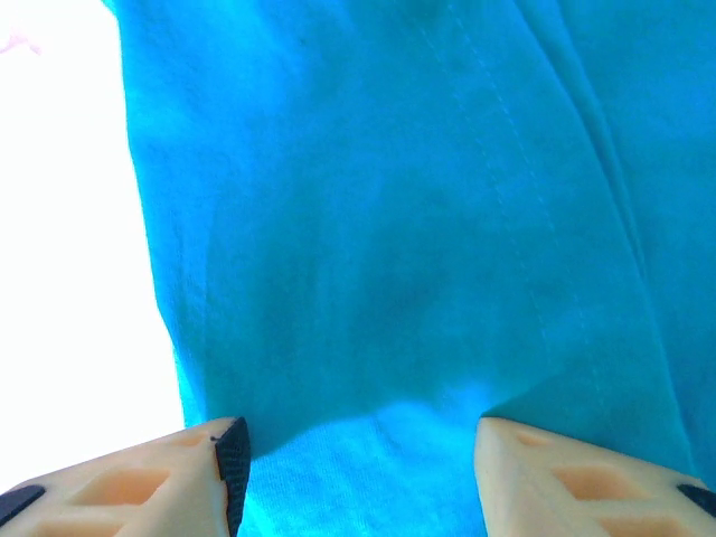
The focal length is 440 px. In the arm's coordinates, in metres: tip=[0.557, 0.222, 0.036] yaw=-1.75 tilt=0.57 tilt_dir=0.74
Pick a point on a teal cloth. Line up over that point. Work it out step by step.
Teal cloth: pixel (431, 215)
Spot straight below the gripper: (370, 430)
Error right in the picture ≈ 0.011 m
Error up in the picture ≈ 0.048 m
Picture right, in the arm's axes = (cos(yaw), sin(yaw)) = (cos(-1.75), sin(-1.75)) = (-0.178, -0.984)
Picture up, in the arm's axes = (-sin(yaw), cos(yaw)) = (0.984, -0.178)
Move = error right · picture right + error up · picture up = 0.011 · (-0.178, -0.984) + 0.048 · (0.984, -0.178) = (0.045, -0.019) m
New position = tip + move = (0.557, 0.222) + (0.045, -0.019) = (0.602, 0.203) m
Length of the move = √(0.045² + (-0.019)²) = 0.049 m
Lined up to begin with (within 0.02 m)? 0.049 ≥ 0.02, so no
